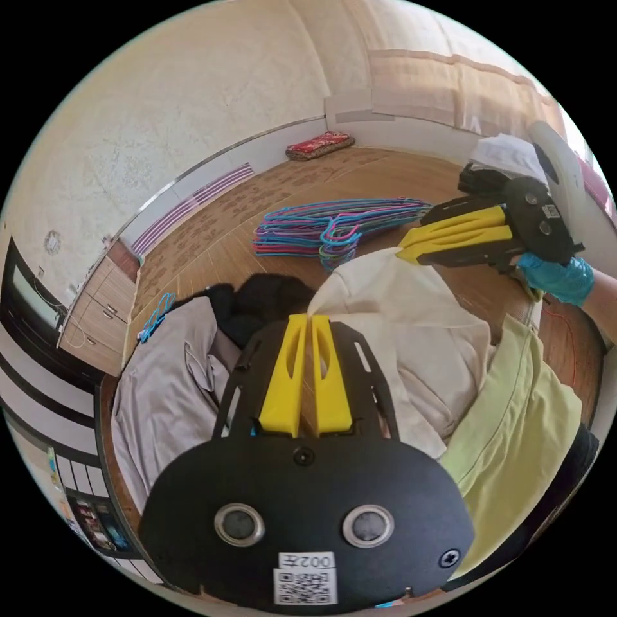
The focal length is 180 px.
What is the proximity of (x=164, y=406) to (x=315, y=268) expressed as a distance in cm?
57.0

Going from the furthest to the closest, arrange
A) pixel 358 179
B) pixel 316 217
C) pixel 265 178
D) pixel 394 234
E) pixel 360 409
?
pixel 265 178, pixel 358 179, pixel 394 234, pixel 316 217, pixel 360 409

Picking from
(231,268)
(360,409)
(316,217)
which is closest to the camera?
(360,409)

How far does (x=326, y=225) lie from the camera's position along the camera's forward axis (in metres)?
0.430

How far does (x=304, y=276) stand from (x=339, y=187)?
2.152 feet

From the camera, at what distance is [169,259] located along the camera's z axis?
37.09 inches

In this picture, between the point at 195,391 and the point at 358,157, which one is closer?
the point at 195,391

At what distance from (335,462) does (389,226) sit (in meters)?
0.545

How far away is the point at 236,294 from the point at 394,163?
1288 mm

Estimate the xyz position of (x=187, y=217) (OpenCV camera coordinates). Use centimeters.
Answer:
(-114.3, -88.8, 130.3)

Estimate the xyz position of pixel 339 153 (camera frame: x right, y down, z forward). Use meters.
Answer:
(0.244, -1.442, 1.243)

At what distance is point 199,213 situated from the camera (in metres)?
1.270

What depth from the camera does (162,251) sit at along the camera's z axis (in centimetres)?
109.7

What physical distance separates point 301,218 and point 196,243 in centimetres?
80.3

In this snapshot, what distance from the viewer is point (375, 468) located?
41 millimetres

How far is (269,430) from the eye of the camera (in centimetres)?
6.1

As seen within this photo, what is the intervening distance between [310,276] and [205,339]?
315 millimetres

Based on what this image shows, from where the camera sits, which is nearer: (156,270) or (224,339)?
(224,339)

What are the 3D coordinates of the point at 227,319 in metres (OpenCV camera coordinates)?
(-0.200, 0.013, 0.402)

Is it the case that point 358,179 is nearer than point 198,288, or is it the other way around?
point 198,288

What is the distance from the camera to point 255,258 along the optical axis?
2.057 feet

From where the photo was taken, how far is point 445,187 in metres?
0.635

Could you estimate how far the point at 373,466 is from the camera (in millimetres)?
42
